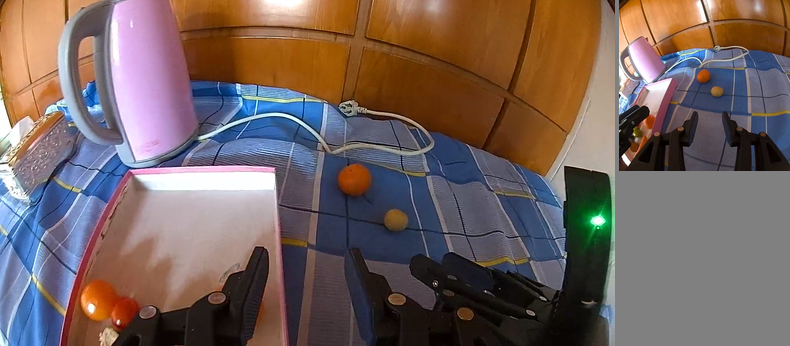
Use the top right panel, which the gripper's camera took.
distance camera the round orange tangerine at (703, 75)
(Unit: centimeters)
22.9
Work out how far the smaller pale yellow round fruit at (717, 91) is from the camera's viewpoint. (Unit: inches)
7.4
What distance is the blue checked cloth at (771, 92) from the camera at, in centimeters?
15.5
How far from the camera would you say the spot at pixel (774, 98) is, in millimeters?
140
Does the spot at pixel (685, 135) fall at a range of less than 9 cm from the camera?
yes
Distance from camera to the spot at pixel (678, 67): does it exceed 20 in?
no
